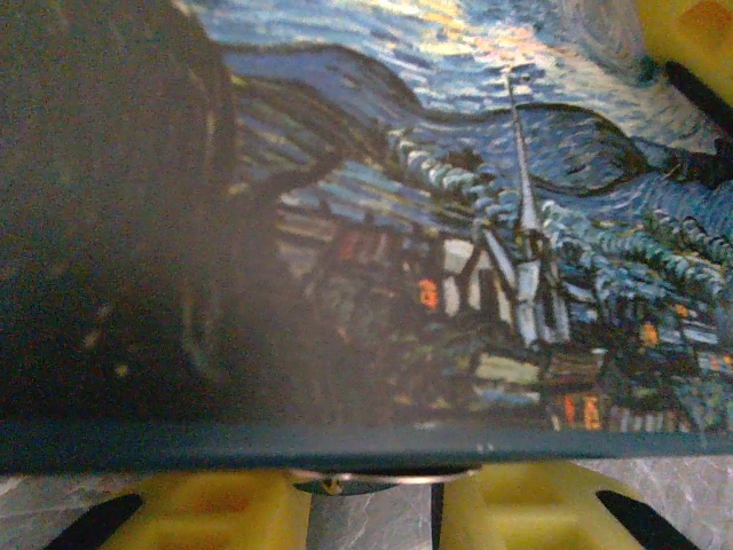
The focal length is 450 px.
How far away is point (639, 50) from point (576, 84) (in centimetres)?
1.9

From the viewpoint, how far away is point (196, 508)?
6.9 centimetres

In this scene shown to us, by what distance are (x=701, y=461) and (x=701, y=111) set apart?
0.551 ft

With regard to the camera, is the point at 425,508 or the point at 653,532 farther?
the point at 425,508

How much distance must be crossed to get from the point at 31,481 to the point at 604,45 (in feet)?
0.403

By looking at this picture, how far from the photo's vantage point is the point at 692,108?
77 mm

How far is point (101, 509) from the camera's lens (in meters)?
0.062

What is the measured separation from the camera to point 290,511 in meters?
0.072

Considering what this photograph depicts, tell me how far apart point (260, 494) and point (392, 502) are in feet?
0.197

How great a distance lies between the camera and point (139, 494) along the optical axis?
0.065 m

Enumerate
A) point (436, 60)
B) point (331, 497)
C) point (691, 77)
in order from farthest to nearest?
point (331, 497)
point (691, 77)
point (436, 60)

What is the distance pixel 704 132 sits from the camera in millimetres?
78

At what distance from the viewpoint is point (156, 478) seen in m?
0.070

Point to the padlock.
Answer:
(378, 479)

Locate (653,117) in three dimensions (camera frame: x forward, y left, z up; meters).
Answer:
(0.072, -0.047, 0.026)

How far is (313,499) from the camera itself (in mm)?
105

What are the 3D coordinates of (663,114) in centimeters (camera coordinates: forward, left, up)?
(7.3, -5.0, 2.7)

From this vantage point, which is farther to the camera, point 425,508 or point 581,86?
point 425,508
